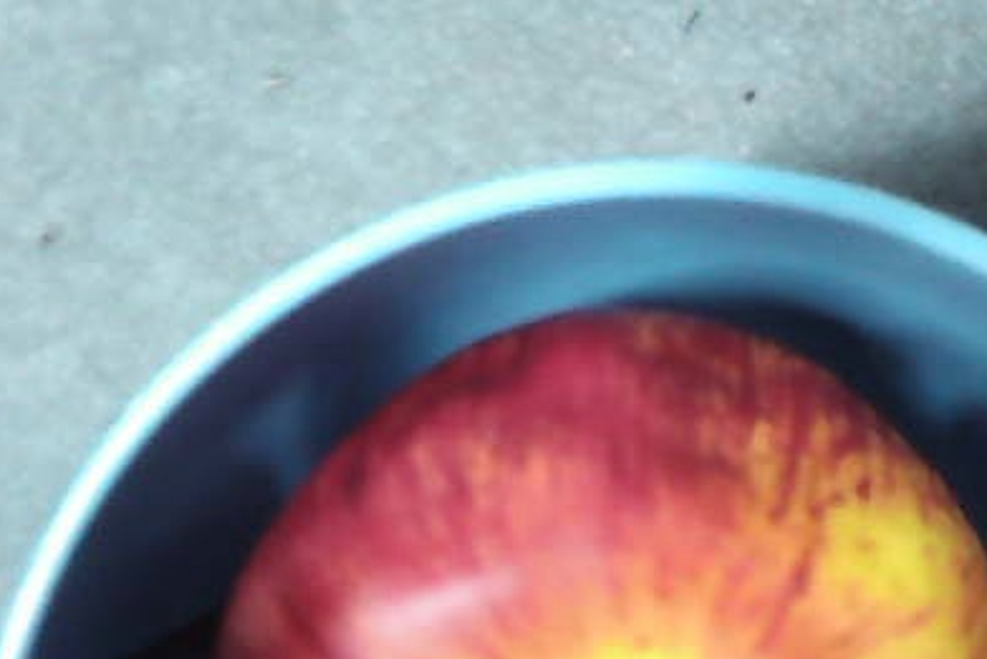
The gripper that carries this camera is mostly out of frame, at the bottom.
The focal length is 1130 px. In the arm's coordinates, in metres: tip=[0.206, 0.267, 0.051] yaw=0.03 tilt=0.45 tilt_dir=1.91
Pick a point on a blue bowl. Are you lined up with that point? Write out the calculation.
Blue bowl: pixel (546, 241)
Where the gripper would land: (622, 633)
Error right in the image: about -0.004 m
Error up in the image: about 0.039 m
Image right, in the arm's axes = (cos(yaw), sin(yaw)) = (cos(0.03), sin(0.03)) = (1.000, 0.030)
Image up, in the arm's axes = (-sin(yaw), cos(yaw)) = (-0.030, 1.000)
Move = error right * image right + error up * image up = -0.004 * (1.000, 0.030) + 0.039 * (-0.030, 1.000) = (-0.005, 0.039) m
Target = tip + move = (0.206, 0.267) + (-0.005, 0.039) = (0.201, 0.306) m
Length of the move = sqrt((-0.005)^2 + 0.039^2) = 0.039 m
Lined up (within 0.02 m)? 0.039 >= 0.02, so no
